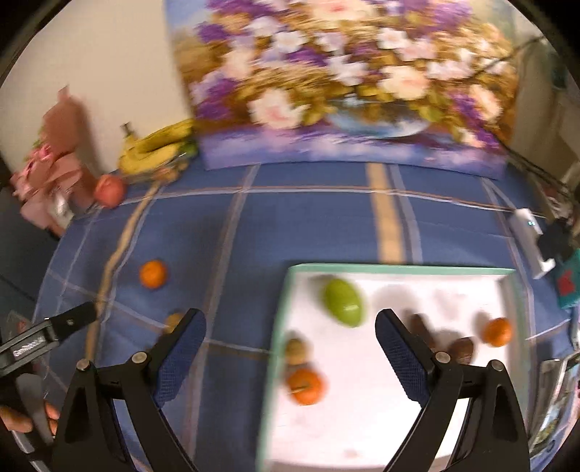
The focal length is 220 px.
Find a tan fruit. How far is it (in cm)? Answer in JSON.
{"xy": [297, 350], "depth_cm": 19.2}
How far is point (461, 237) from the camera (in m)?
0.24
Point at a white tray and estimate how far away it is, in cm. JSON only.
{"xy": [399, 269], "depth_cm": 21.2}
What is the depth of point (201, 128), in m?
0.33
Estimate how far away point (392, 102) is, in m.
0.25
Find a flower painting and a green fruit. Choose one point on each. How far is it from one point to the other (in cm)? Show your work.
Flower painting: pixel (341, 84), depth ≈ 25.1 cm
Green fruit: pixel (343, 302), depth ≈ 19.8 cm
Offset in the image plane ≈ 28.8 cm
Depth offset = 25.1 - 19.8 = 5.3 cm
Straight-line distance = √(offset in the image plane² + depth offset²) = √(28.8² + 5.3²) = 29.3 cm
